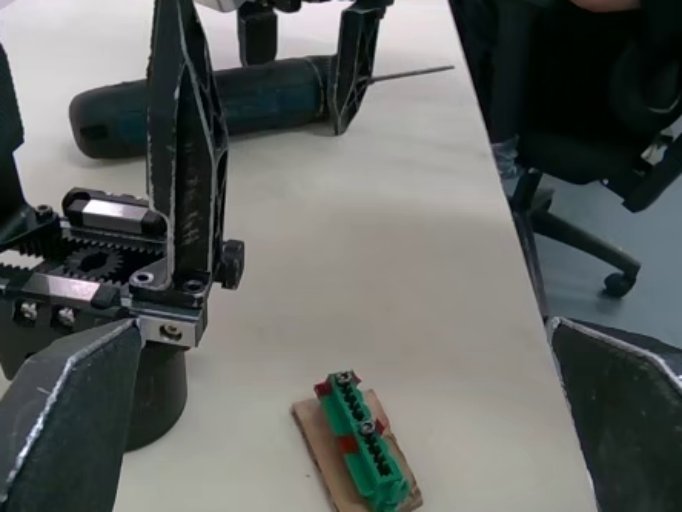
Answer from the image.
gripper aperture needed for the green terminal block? about 13 millimeters
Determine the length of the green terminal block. about 48 millimeters
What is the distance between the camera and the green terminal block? about 176 millimeters
